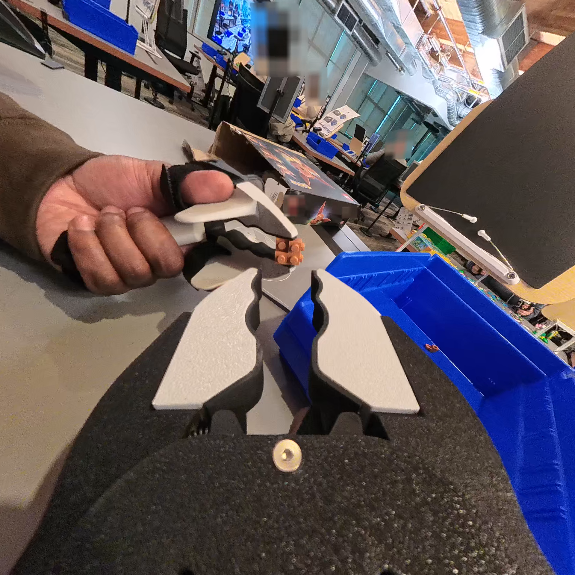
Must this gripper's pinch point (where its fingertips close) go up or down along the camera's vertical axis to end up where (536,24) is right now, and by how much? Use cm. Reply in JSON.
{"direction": "up", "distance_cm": 341.5}

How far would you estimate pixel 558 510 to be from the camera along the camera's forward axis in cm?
14.9

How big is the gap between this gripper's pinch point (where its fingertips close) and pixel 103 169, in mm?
151

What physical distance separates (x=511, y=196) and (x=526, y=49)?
5.37 meters

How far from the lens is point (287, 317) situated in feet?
0.71

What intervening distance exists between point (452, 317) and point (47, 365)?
0.46 m

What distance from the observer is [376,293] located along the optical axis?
1.048 feet

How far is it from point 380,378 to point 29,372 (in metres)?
0.21

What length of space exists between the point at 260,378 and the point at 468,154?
581mm

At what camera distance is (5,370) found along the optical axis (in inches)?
5.74

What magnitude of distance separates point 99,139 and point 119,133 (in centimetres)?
6.2

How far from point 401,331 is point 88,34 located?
1.90 m

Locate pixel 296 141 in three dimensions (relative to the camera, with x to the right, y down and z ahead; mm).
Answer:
(86, -1371, 2260)

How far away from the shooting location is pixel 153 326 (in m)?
0.21

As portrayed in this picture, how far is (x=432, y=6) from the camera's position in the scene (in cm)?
436.4

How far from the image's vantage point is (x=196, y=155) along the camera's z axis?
494mm

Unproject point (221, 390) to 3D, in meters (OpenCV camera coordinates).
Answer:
(-0.018, 0.028, 0.066)

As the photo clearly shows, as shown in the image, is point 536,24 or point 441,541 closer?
point 441,541

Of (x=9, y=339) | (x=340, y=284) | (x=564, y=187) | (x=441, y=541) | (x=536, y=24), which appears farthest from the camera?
(x=536, y=24)

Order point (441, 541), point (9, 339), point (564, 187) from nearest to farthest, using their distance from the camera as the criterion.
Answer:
point (441, 541), point (9, 339), point (564, 187)

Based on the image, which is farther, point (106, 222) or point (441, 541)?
point (106, 222)

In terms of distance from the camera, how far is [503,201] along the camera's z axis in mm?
419

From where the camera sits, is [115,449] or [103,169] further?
[103,169]

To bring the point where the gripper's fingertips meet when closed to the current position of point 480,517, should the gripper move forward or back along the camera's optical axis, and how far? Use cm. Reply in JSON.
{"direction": "back", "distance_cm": 10.2}

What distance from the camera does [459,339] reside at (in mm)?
363

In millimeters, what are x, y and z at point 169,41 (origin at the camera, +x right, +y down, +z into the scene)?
(-1470, -3053, 2994)

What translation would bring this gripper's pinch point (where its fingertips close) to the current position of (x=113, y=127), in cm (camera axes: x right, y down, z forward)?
(-30.7, -27.4, 28.1)
